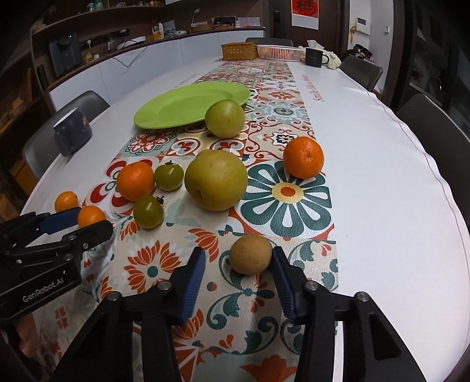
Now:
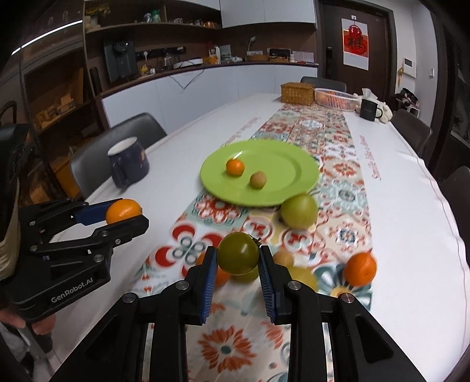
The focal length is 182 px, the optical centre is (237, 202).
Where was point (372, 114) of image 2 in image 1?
[317, 60]
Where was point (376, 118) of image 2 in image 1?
[323, 65]
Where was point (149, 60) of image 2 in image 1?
[93, 47]
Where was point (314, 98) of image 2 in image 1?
[257, 53]
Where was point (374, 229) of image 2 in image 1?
[318, 134]
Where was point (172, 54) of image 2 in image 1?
[116, 37]
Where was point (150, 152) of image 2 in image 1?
[94, 123]
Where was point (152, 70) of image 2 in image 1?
[96, 55]
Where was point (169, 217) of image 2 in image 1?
[105, 161]
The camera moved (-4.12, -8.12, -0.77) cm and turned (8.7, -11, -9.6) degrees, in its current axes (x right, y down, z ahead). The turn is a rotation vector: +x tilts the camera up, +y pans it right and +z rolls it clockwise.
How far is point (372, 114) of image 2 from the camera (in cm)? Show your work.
Match in image 1: (317, 60)
Lens distortion: too large to triangulate
Depth by eye ≈ 59.5 cm
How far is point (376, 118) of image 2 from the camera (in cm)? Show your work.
Match in image 1: (323, 65)
Lens distortion: too large to triangulate
Depth by eye ≈ 64.2 cm
